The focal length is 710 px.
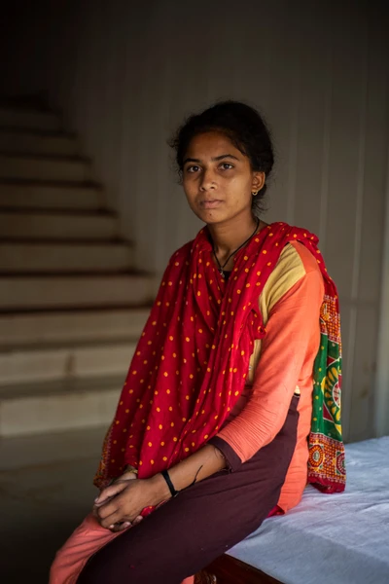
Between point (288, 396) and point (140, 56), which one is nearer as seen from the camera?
point (288, 396)

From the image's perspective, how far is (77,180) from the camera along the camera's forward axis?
19.2ft

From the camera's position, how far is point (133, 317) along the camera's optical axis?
479 cm

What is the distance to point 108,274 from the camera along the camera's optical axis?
505 cm

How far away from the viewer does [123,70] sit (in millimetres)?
5336

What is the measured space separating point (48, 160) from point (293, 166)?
2.51 m

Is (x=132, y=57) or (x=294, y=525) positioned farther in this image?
(x=132, y=57)

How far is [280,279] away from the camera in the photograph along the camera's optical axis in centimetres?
159

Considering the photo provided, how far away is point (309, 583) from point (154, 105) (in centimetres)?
406

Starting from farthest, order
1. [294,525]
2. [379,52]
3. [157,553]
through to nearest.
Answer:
[379,52]
[294,525]
[157,553]

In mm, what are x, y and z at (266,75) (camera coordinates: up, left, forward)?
(1232, -413, 4047)

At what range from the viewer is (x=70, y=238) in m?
5.29

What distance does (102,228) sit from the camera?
545 cm

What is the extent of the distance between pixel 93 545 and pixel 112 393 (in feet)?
8.65

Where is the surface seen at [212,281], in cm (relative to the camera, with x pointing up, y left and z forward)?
(2, -4, 172)

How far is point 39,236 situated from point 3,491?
255 centimetres

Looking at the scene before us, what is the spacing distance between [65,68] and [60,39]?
14.8 inches

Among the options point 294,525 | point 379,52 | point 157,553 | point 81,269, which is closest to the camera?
point 157,553

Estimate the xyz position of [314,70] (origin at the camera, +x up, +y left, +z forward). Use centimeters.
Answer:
(122, -66, 391)

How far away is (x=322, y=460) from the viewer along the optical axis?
69.7 inches

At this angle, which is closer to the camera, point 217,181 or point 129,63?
point 217,181

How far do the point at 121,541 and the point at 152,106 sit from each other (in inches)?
158

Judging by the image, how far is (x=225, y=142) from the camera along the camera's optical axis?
5.56ft
